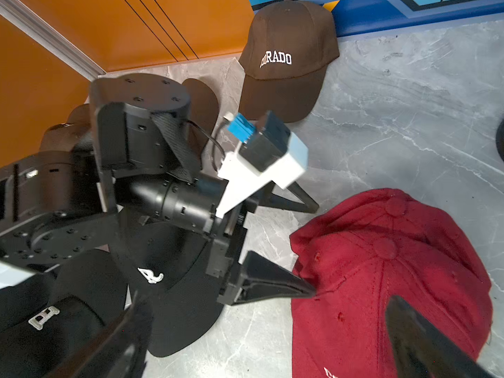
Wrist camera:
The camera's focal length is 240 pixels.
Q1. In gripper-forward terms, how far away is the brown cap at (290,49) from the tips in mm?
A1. 376 millimetres

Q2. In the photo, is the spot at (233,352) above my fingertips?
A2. no

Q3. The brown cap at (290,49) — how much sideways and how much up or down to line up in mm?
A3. right: 34 millimetres, then up: 87 millimetres

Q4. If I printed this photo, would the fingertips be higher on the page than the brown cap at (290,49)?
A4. no

